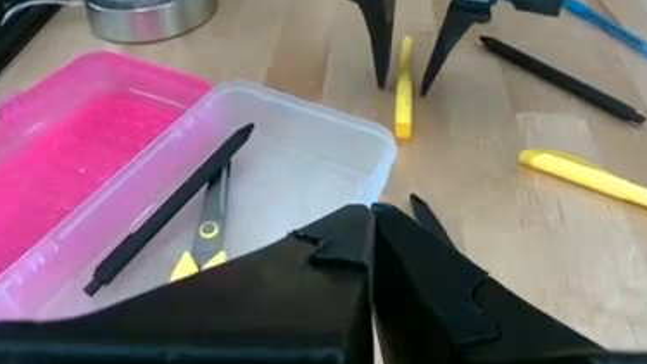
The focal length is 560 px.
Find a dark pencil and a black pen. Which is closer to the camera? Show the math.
Dark pencil: pixel (539, 68), depth ≈ 43.5 cm
Black pen: pixel (216, 163), depth ≈ 35.4 cm
Comparison: 35.4 < 43.5
Closer: black pen
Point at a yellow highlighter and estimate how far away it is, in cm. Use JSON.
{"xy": [561, 164], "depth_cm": 34.7}
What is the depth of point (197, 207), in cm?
34.5
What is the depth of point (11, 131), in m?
0.398
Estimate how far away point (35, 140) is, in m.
0.407
